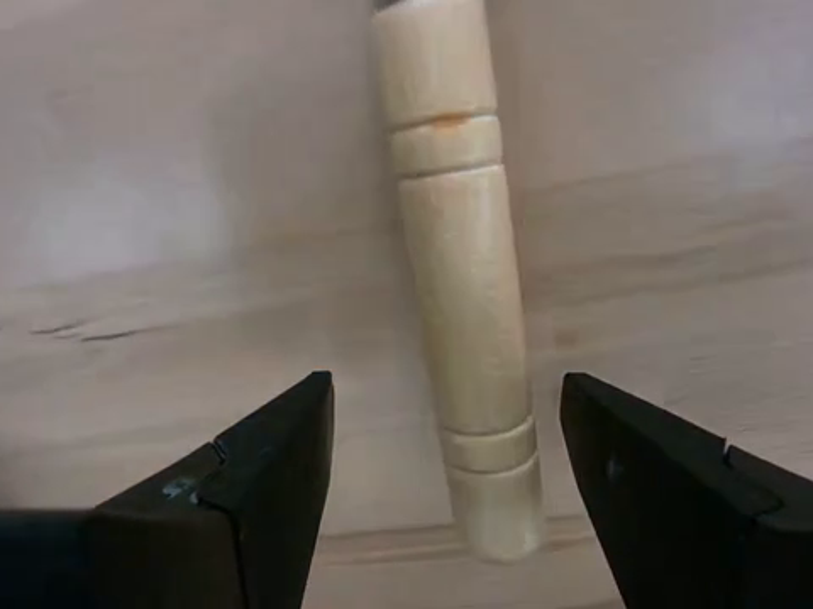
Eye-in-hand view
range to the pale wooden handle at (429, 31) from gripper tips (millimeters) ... 68
